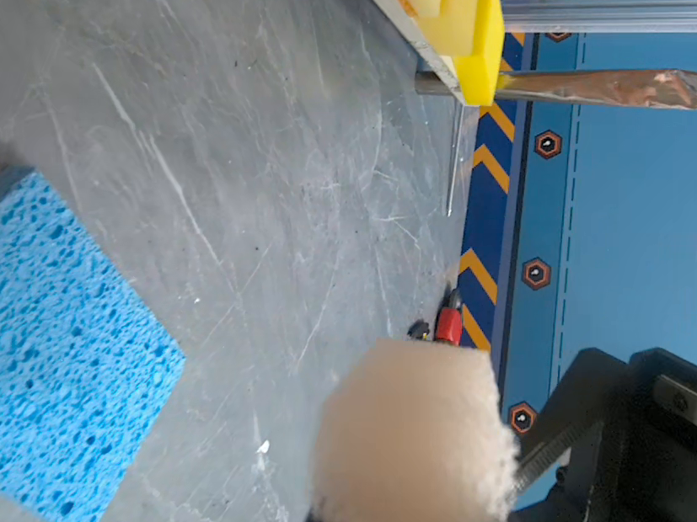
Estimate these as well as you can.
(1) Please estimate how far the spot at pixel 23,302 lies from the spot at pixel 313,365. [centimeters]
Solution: 25.7 centimeters
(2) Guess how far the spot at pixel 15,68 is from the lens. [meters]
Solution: 0.205 meters
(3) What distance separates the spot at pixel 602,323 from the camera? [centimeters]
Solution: 81.6 centimeters
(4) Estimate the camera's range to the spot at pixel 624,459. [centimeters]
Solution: 21.0 centimeters
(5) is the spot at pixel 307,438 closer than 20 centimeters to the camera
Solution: No
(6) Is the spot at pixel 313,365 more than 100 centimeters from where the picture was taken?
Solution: No
